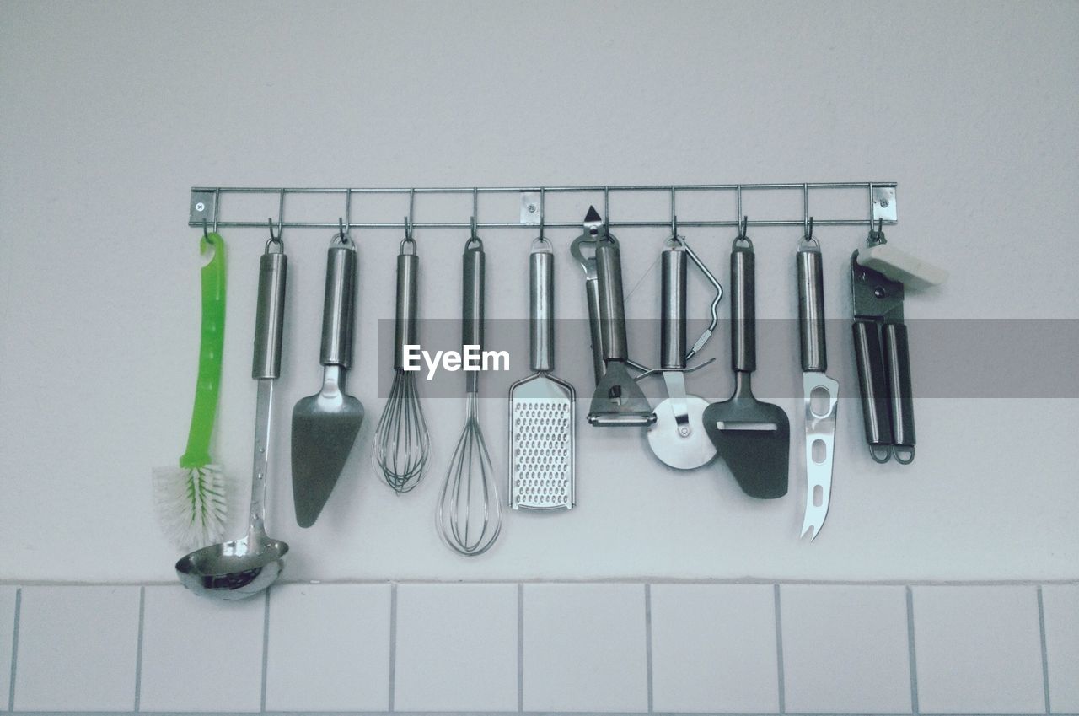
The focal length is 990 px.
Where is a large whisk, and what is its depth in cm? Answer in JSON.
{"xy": [470, 450], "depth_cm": 79.3}
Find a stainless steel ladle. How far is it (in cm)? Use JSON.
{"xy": [254, 546], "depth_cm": 77.6}
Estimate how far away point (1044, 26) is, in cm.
83.0
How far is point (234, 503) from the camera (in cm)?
79.7
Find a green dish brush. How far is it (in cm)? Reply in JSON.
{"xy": [195, 466], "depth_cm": 77.5}
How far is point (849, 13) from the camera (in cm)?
83.5
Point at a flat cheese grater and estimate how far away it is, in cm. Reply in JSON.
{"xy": [540, 404], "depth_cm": 78.7}
